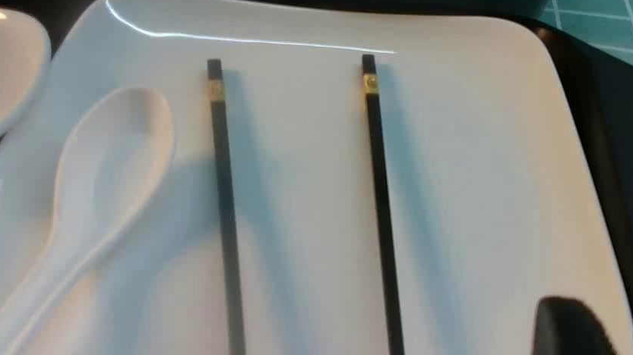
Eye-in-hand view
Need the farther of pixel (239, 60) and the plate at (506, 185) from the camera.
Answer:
Pixel (239, 60) is farther.
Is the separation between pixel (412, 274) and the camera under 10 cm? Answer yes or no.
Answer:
No
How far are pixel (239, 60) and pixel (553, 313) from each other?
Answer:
I get 27.8 cm.
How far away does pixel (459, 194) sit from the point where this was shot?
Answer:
Estimated at 29.3 cm.
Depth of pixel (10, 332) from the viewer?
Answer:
22.3 cm from the camera.
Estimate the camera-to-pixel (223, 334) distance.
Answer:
About 24.7 cm.
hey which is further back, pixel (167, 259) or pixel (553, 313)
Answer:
Probably pixel (167, 259).
